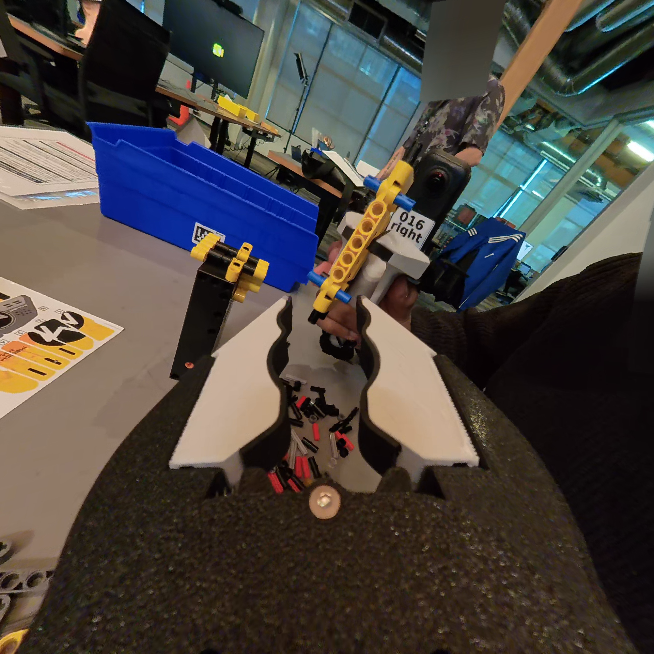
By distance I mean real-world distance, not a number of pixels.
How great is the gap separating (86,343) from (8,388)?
52 mm

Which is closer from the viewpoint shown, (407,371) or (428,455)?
(428,455)

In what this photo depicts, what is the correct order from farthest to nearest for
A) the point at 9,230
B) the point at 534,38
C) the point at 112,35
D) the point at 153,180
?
the point at 534,38, the point at 112,35, the point at 153,180, the point at 9,230

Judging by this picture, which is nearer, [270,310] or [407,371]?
[407,371]

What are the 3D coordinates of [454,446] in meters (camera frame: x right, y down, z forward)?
(0.031, 0.029, 0.066)

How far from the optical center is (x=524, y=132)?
465.3 centimetres

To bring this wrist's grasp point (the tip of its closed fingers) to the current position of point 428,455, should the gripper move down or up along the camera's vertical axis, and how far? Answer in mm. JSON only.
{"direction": "down", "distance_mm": 44}

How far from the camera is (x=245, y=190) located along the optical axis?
516 mm

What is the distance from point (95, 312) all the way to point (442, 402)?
0.944 ft

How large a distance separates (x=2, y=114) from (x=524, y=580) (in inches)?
108.96

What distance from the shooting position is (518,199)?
4.980m

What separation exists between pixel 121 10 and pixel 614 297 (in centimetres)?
209.5

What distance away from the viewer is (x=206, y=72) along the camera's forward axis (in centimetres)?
443.0

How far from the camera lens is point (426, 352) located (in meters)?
0.095

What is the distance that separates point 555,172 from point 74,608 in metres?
6.594

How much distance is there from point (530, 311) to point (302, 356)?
0.931 ft

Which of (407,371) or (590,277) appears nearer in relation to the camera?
(407,371)

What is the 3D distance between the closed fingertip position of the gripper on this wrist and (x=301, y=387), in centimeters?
15.5

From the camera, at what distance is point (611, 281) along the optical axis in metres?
0.263

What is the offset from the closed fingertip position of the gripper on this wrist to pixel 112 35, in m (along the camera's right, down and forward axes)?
(-1.006, -1.351, 1.133)

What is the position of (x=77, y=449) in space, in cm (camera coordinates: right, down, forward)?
(-14.6, 7.2, 16.1)

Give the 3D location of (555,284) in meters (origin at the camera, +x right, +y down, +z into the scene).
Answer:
(0.276, -0.051, 0.332)

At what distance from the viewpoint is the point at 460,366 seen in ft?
1.263

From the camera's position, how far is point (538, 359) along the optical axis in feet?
0.950

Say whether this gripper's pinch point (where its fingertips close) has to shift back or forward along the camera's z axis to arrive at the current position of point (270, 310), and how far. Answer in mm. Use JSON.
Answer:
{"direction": "back", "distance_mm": 34}

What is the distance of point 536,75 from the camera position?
2.938 meters

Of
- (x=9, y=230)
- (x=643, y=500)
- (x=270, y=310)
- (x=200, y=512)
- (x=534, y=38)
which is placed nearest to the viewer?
(x=200, y=512)
